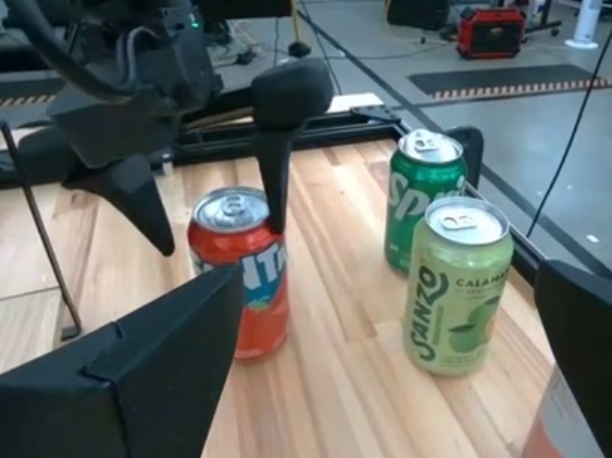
- Moving the green can seen at (461,239) away from the photo's centre by pulling: which side is the puller on, left or right?
(A) left
(B) right
- B
- Would pulling the green can seen at (461,239) to the left bring it closer to the centre of the photo?
(A) no
(B) yes
- B
